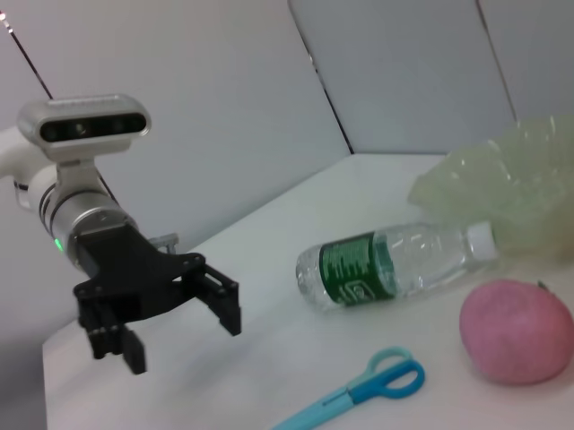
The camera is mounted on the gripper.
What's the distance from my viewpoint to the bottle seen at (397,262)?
The camera is 45.9cm from the bottle seen at (397,262).
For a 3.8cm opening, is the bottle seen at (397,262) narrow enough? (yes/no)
No.
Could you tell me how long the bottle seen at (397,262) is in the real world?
It measures roughly 17.8cm.
